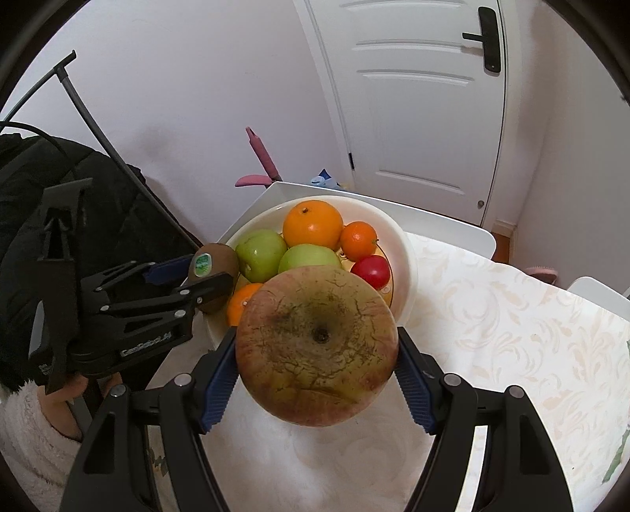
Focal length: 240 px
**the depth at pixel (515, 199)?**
80.5 centimetres

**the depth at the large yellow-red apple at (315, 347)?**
8.5 centimetres

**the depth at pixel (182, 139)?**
53.9 centimetres

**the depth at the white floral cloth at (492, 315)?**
16.7 centimetres

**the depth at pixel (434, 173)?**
100.4 centimetres

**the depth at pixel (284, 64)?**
68.8 centimetres

